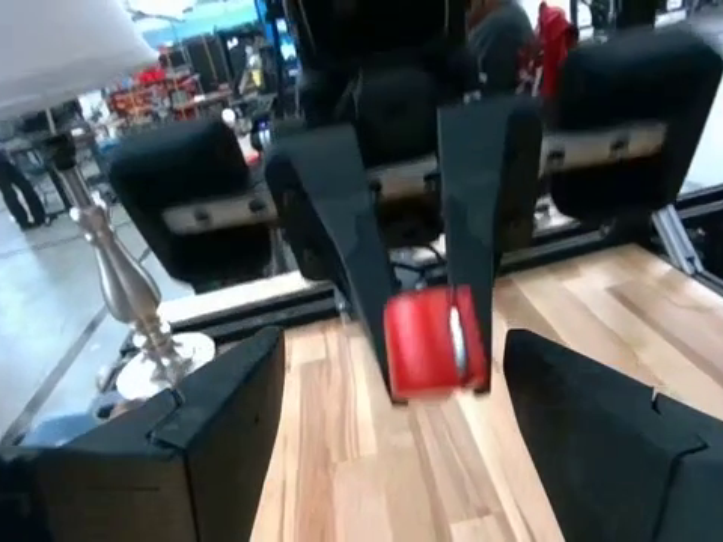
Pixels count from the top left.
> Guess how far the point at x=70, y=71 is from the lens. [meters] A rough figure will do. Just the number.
0.40
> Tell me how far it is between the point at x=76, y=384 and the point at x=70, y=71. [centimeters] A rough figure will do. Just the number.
247
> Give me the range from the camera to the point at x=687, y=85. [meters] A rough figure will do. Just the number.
0.14
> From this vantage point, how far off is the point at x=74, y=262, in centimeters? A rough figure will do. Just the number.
422
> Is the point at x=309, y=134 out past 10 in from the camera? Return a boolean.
False
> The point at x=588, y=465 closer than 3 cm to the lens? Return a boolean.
False
